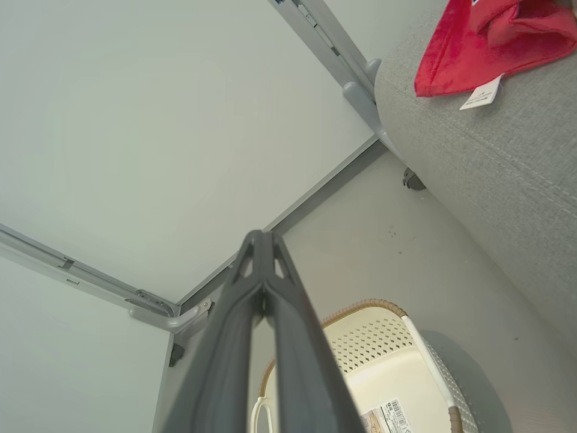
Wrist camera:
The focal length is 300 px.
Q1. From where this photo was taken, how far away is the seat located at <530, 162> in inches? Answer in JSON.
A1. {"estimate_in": 8.9}

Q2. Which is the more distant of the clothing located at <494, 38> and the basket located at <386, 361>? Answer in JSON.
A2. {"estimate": "basket"}

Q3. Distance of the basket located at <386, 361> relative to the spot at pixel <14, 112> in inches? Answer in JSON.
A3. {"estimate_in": 38.3}

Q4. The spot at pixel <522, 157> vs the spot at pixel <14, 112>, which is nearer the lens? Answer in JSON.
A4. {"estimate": "spot at pixel <522, 157>"}

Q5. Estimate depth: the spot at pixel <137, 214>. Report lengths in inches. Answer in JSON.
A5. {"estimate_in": 33.4}

